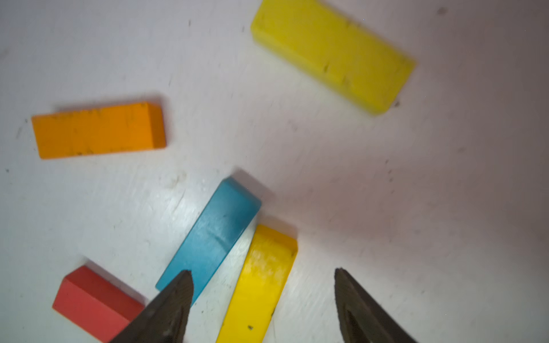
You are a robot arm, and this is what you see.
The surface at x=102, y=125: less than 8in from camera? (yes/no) yes
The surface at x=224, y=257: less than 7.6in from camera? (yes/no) yes
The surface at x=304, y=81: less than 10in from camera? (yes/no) yes
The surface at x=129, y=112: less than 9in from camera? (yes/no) yes
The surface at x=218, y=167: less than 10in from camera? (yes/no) yes
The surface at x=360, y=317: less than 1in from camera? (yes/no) no
